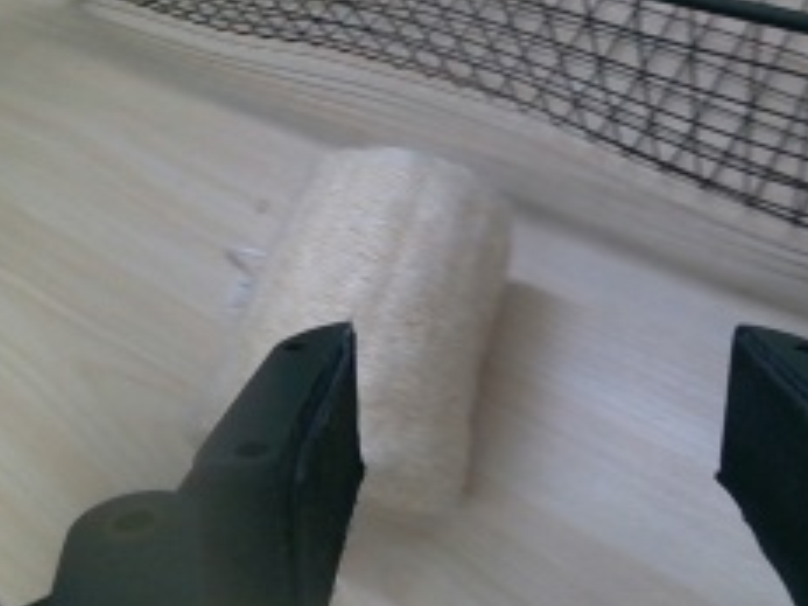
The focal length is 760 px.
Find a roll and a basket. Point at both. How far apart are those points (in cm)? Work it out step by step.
Roll: pixel (390, 313), depth ≈ 16.5 cm
Basket: pixel (645, 33), depth ≈ 23.7 cm
Gap in the image plane ≈ 11.4 cm
Depth gap = 23.7 - 16.5 = 7.2 cm
Total distance = √(gap in the image plane² + depth gap²) = √(11.4² + 7.2²) = 13.5 cm
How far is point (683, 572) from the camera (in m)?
0.179
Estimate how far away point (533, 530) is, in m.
0.193
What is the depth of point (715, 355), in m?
0.198
